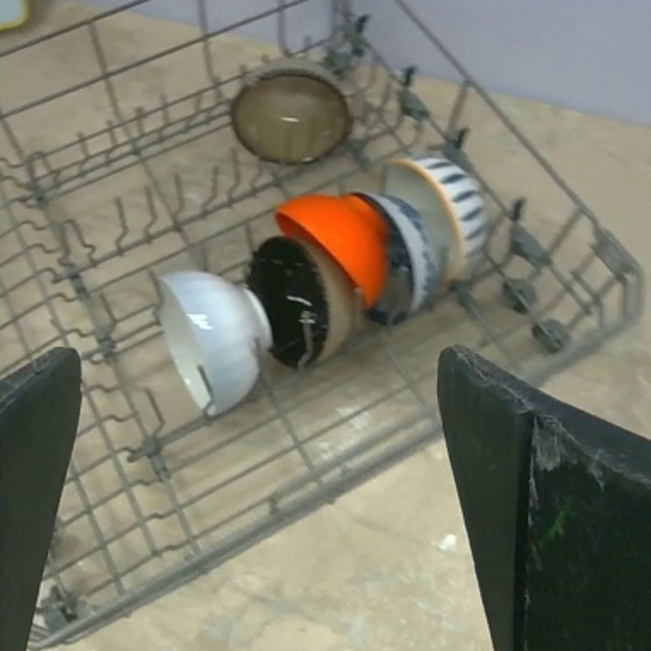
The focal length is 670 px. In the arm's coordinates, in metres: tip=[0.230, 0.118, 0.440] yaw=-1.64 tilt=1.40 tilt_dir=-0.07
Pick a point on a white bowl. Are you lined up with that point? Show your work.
White bowl: pixel (209, 334)
Spot straight below the gripper: (278, 574)
Error right in the picture: about -0.046 m
Error up in the picture: about 0.150 m
Picture right, in the arm's axes = (cos(yaw), sin(yaw)) = (cos(-1.64), sin(-1.64)) = (-0.069, -0.998)
Picture up, in the arm's axes = (-sin(yaw), cos(yaw)) = (0.998, -0.069)
Move = error right * picture right + error up * picture up = -0.046 * (-0.069, -0.998) + 0.150 * (0.998, -0.069) = (0.153, 0.036) m
New position = tip + move = (0.230, 0.118) + (0.153, 0.036) = (0.383, 0.154) m
Distance to move = sqrt(0.153^2 + 0.036^2) = 0.157 m
Lined up (within 0.02 m)? 0.157 >= 0.02, so no
